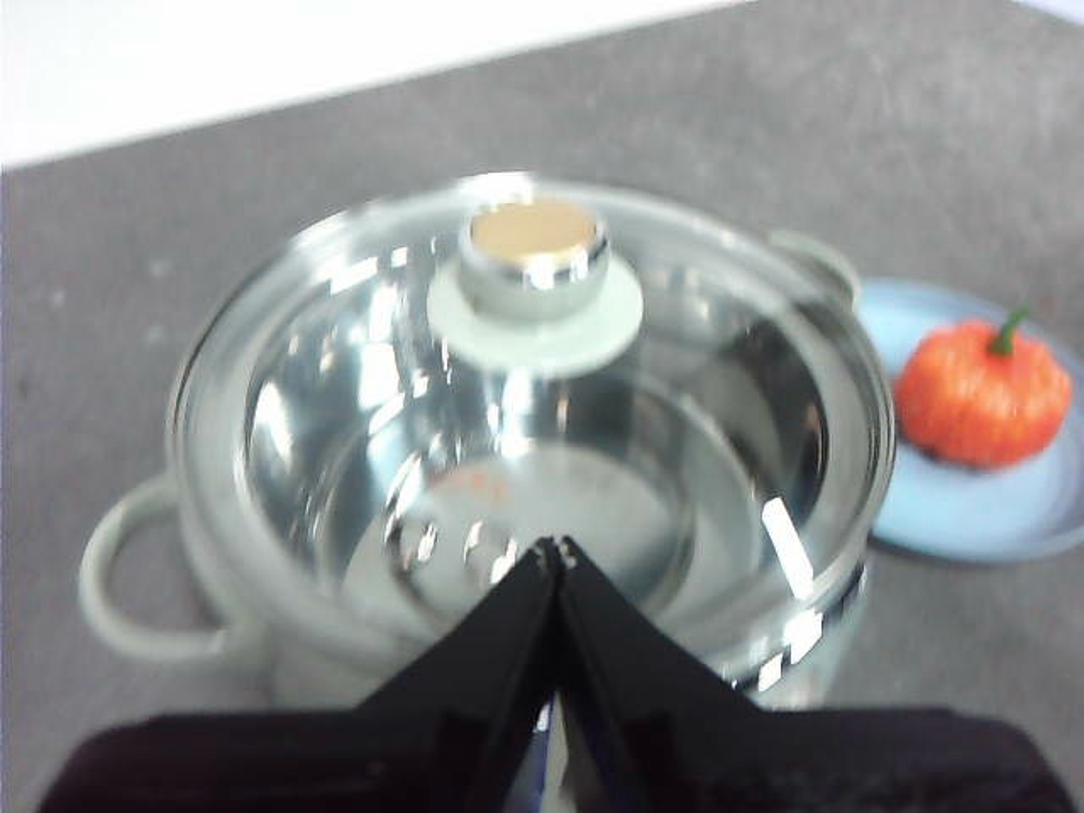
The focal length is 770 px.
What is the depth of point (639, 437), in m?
0.37
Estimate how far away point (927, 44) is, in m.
0.80
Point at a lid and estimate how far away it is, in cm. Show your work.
Location: (483, 365)
Endpoints: (174, 414), (892, 431)
Span in pixels = sqrt((892 - 174)^2 + (431 - 414)^2) = 718 px
Real span ≈ 24.0 cm
Depth = focal length * real span / span in pixels = 770 * 24.0 / 718 = 25.7 cm
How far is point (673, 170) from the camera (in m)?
0.63
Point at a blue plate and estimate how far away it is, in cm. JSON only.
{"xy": [1018, 512], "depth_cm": 39.0}
